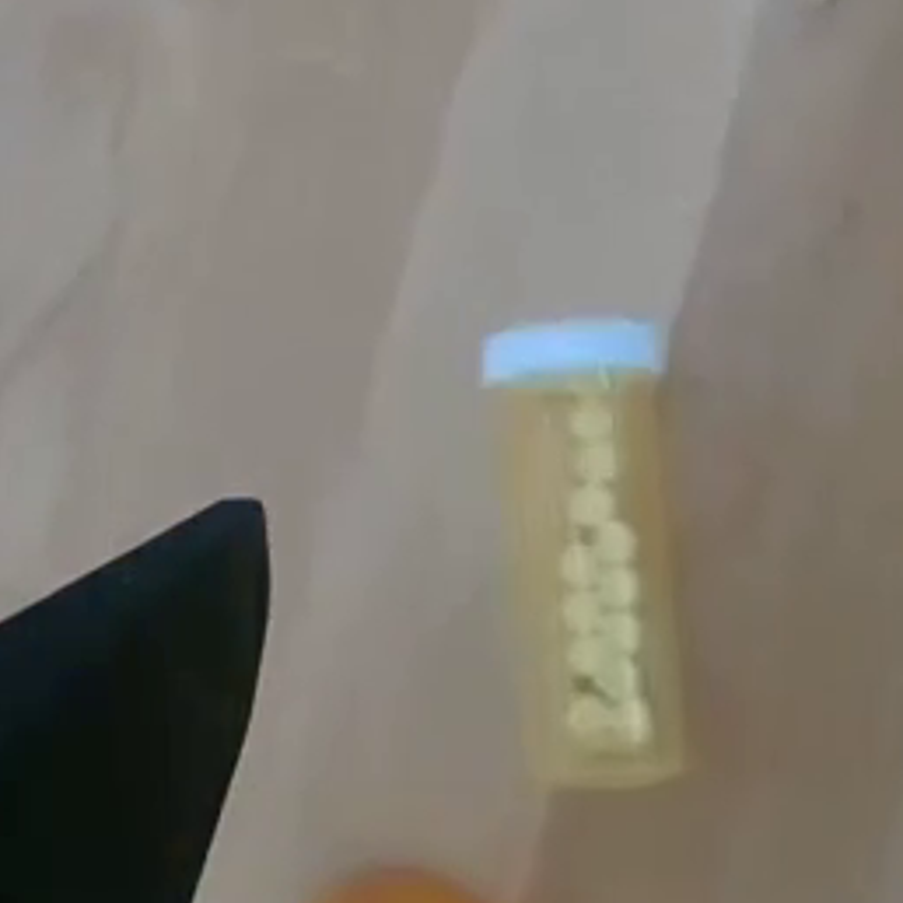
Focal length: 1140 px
Before the grasp: does the translucent white-capped pill bottle located at <575, 369> fit within a 1.3 centimetres grip aperture? (yes/no) -> no
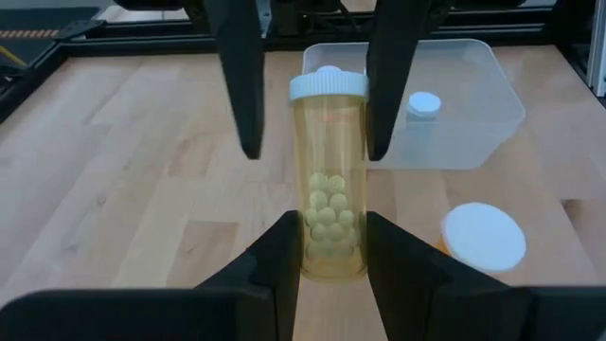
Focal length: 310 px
Before the grasp: does the round white cap located at <423, 104> fit within a 5 centimetres grip aperture? (yes/no) -> yes
